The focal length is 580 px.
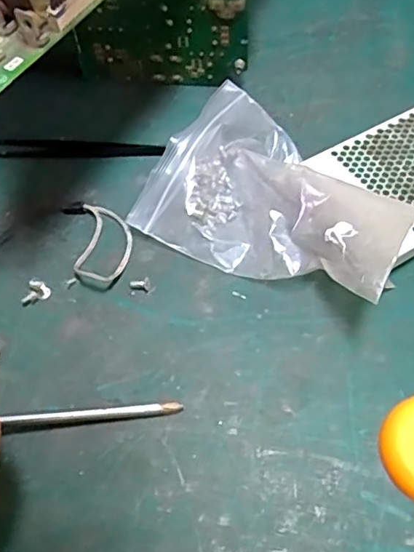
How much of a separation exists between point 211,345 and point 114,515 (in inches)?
3.61

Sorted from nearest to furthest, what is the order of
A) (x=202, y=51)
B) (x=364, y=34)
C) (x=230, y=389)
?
(x=230, y=389) < (x=202, y=51) < (x=364, y=34)

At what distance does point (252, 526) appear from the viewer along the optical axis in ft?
0.83

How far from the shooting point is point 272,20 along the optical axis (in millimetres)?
454

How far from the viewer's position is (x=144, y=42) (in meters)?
0.39

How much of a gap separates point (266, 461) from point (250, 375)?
42 mm

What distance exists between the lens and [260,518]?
9.99 inches

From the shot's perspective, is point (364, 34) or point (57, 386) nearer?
point (57, 386)

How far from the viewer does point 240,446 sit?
272 millimetres

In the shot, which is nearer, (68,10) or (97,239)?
(68,10)

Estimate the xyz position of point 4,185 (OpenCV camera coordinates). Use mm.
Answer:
(-127, -57, 364)

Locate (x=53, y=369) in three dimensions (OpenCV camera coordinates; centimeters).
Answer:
(-7.7, 4.7, 29.4)

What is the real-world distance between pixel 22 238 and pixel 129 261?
6.7 cm

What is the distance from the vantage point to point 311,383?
11.32 inches

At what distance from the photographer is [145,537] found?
0.25 m

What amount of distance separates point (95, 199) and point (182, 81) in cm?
11.8

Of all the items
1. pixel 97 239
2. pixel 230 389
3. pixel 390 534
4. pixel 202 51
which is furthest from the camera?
pixel 202 51

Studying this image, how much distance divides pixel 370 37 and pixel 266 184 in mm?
181

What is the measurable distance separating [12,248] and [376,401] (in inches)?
8.61

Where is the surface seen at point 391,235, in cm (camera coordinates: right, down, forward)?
(8.6, -1.9, 26.8)

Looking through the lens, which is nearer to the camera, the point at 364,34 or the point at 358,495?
the point at 358,495

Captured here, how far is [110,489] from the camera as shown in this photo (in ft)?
0.86

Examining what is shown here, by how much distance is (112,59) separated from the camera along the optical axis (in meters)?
0.40
